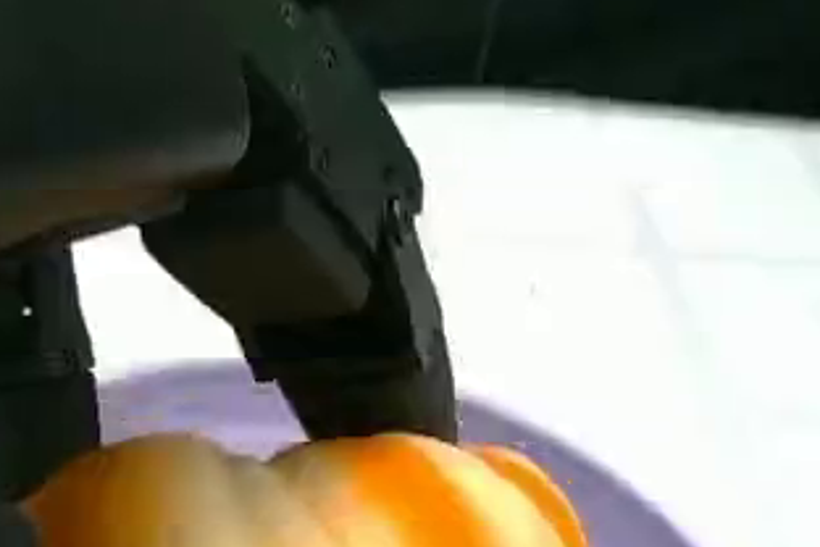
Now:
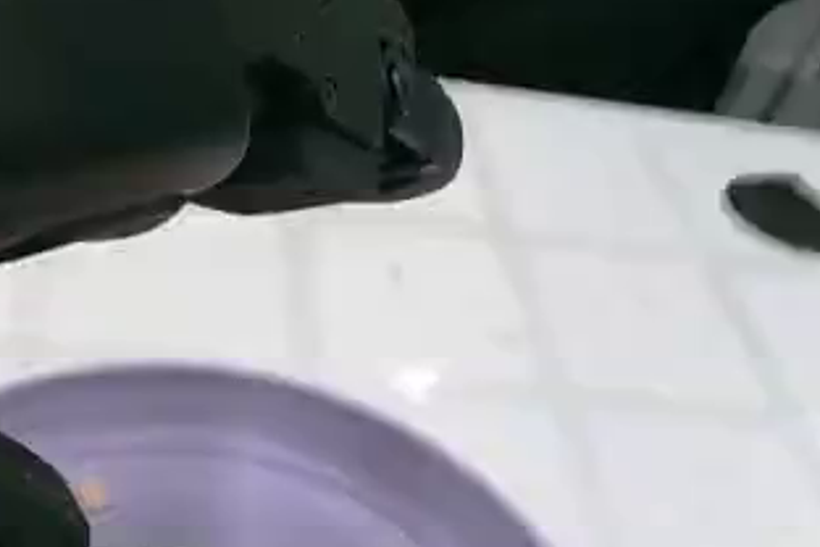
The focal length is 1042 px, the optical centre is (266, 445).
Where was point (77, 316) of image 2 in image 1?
[190, 328]
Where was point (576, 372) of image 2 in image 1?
[737, 384]
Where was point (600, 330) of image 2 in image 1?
[763, 342]
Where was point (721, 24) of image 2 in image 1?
out of view
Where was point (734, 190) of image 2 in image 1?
out of view
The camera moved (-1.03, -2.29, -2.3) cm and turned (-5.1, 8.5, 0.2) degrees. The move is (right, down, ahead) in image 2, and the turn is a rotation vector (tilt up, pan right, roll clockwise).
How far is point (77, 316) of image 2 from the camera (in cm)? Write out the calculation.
In image 1: (190, 328)
Lens distortion: small
Corrected for the turn = (190, 328) rotated by (5.1, -8.5, -0.2) degrees = (29, 230)
Disparity in y = 230 - 316 = -86 px
Pixels from centre = 230 - 445 = -215 px
Depth = (focal length × move down - pixels from centre × move ahead) / disparity = (1042 × (-2.29) - (-215) × (-2.3)) / (-86) = (-2386.18 - 494.5) / (-86) = -2880.68 / (-86) = 33.5 cm
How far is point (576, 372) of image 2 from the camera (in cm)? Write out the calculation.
In image 1: (737, 384)
Lens distortion: small
Corrected for the turn = (737, 384) rotated by (5.1, -8.5, -0.2) degrees = (564, 294)
Disparity in y = 294 - 372 = -78 px
Pixels from centre = 294 - 445 = -151 px
Depth = (focal length × move down - pixels from centre × move ahead) / disparity = (1042 × (-2.29) - (-151) × (-2.3)) / (-78) = (-2386.18 - 347.3) / (-78) = -2733.48 / (-78) = 35.0 cm
